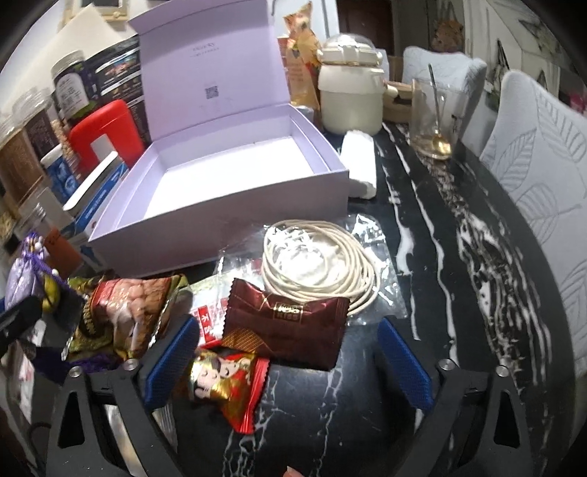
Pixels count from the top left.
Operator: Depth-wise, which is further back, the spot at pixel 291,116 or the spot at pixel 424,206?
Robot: The spot at pixel 291,116.
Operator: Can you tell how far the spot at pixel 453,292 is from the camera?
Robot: 13.4 centimetres.
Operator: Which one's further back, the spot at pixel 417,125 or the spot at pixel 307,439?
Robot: The spot at pixel 417,125.
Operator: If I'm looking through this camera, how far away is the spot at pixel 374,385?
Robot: 10.7 centimetres.
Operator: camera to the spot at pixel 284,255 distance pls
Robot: 14.8 centimetres.
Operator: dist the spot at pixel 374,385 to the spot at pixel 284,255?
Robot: 10.0 centimetres.
